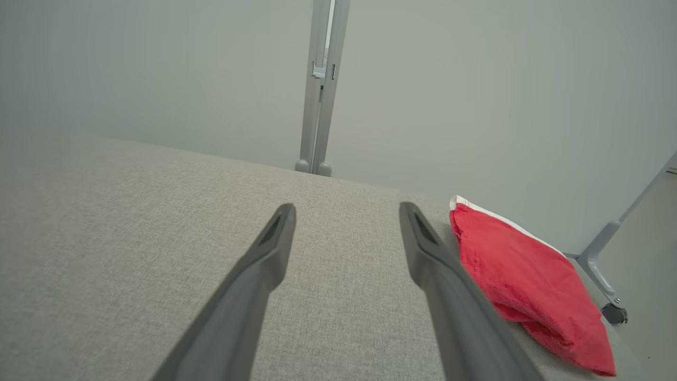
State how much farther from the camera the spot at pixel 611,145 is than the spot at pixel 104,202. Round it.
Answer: 0.39 meters
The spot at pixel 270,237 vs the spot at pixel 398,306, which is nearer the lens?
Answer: the spot at pixel 270,237
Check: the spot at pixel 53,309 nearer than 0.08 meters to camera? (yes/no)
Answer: no
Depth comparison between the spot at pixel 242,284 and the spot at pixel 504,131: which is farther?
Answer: the spot at pixel 504,131
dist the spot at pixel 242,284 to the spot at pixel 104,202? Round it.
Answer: 0.32 meters
